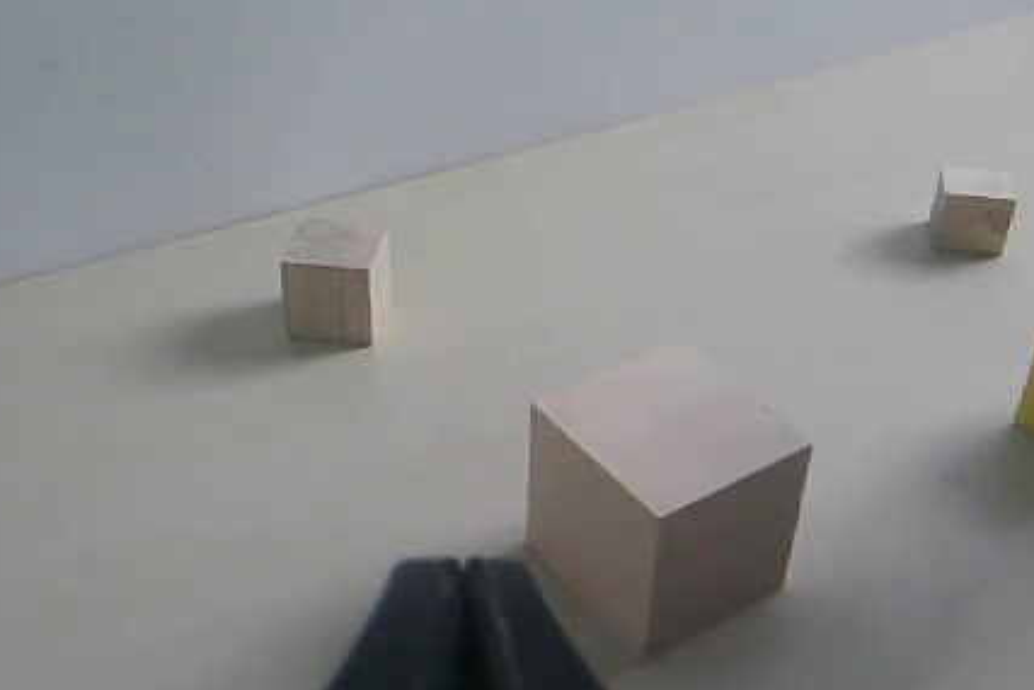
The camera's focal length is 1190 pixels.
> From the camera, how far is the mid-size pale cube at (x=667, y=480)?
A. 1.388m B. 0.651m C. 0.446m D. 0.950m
C
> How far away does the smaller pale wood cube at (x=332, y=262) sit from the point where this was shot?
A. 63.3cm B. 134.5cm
A
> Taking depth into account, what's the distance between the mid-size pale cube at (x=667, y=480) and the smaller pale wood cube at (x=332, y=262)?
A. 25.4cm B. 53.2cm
A
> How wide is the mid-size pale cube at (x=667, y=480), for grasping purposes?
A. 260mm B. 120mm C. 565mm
B
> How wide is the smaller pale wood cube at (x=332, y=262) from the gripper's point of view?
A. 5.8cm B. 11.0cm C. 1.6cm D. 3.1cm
A
